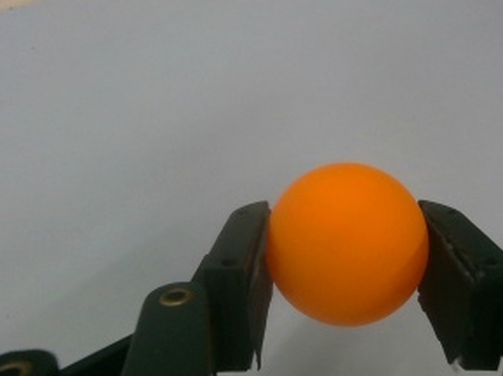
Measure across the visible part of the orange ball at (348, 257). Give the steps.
True size ≈ 3.2 cm
Edges: (348, 164), (348, 324)
Size in pixels = 324 - 164 = 160 px
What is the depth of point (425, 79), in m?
0.268
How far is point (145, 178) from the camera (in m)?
0.190
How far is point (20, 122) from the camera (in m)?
0.197
